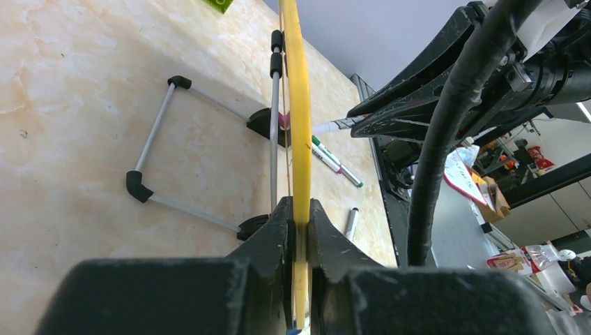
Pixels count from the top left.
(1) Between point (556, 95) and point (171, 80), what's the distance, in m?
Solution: About 0.352 metres
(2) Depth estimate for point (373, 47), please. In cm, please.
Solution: About 77.7 centimetres
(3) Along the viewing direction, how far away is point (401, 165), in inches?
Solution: About 23.9 inches
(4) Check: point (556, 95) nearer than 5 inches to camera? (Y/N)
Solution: N
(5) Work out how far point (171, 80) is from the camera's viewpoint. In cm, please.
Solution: About 31.2 centimetres
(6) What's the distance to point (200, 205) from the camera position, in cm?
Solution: About 26.1 centimetres
